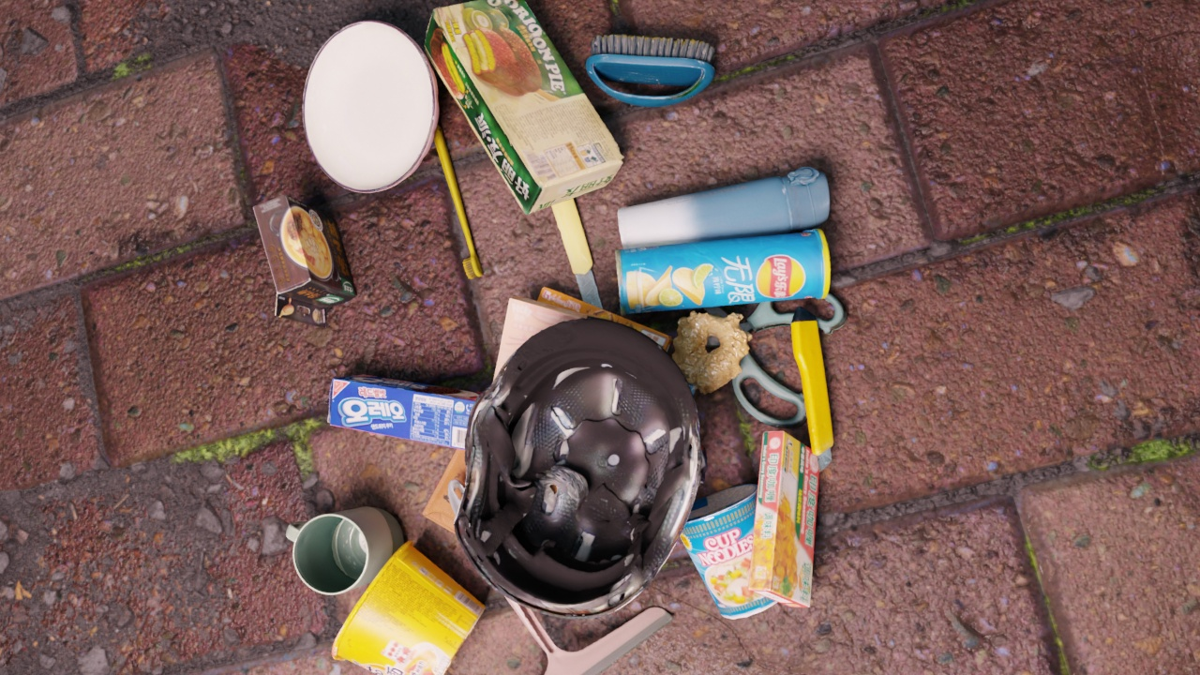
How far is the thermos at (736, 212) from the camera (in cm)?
91.1
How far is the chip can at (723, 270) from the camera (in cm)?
88.0
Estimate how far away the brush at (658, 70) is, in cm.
94.7
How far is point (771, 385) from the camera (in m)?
0.901
